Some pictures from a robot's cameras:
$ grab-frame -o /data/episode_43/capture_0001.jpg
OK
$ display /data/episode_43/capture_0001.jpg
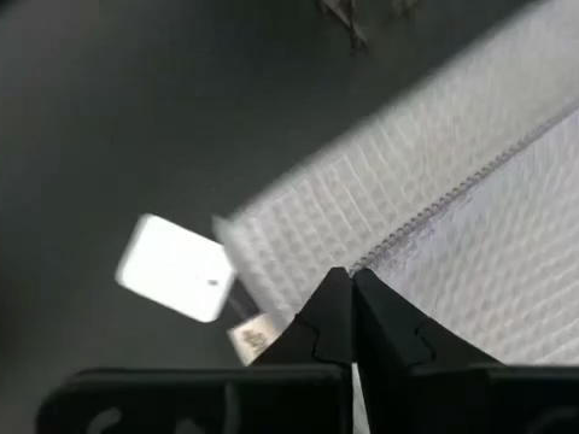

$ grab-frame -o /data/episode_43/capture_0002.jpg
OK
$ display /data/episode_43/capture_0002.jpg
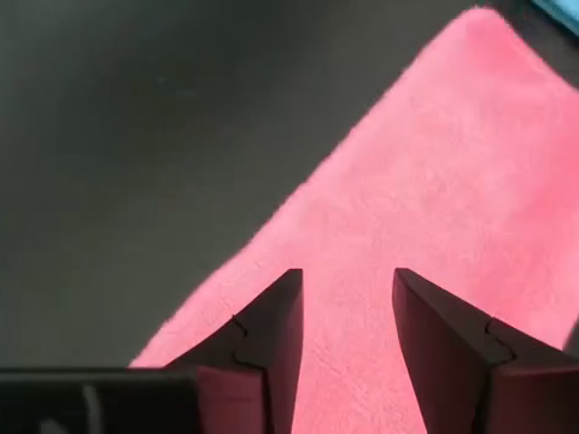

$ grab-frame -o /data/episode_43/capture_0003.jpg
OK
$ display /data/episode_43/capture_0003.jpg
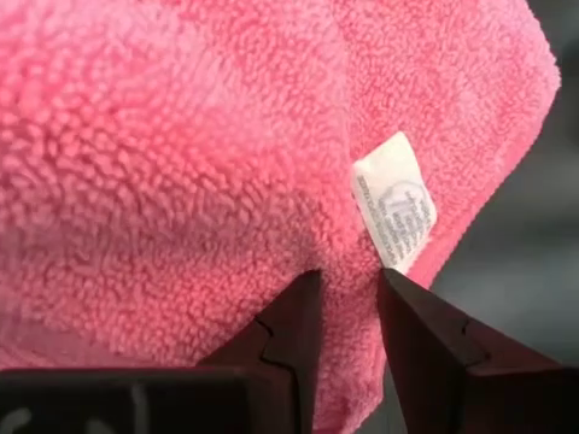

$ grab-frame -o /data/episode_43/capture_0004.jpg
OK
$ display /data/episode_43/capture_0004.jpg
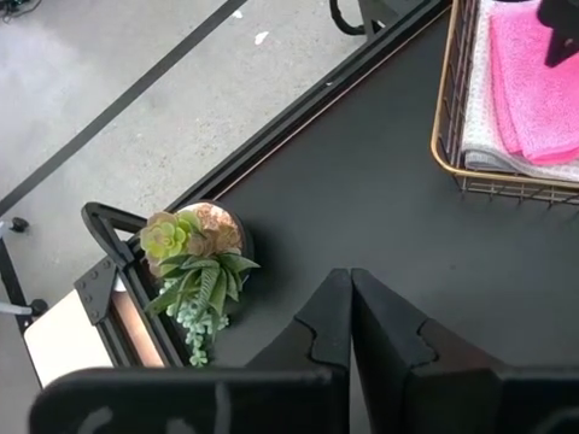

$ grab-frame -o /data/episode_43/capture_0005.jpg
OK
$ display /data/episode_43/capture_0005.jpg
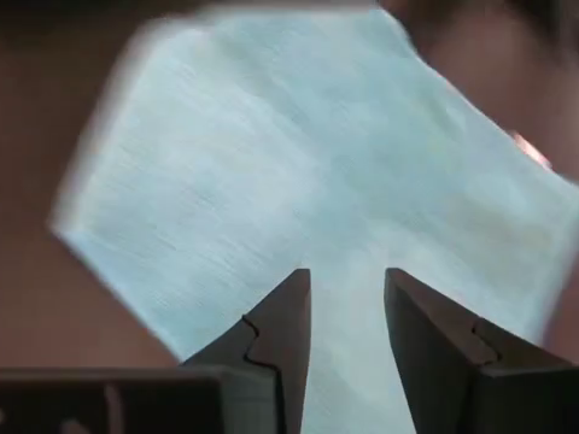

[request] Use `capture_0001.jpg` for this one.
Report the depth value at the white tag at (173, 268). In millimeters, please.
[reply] 182 mm
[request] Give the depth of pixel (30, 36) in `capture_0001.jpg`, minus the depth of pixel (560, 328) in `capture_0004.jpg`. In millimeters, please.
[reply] -112 mm
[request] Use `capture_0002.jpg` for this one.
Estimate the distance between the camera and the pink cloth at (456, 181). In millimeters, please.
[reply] 197 mm
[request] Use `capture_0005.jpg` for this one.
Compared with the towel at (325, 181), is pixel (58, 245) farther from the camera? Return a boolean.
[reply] false
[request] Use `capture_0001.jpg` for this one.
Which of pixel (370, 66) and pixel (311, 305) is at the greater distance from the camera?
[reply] pixel (370, 66)
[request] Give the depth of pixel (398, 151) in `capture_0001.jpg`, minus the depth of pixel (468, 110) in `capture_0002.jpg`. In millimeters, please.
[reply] -36 mm
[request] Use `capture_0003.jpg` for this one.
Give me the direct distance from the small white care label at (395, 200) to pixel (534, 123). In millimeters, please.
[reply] 73 mm
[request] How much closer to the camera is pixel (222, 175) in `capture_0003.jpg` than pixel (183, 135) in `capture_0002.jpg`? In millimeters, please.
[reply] 117 mm
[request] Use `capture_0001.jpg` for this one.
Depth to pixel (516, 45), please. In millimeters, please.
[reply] 170 mm
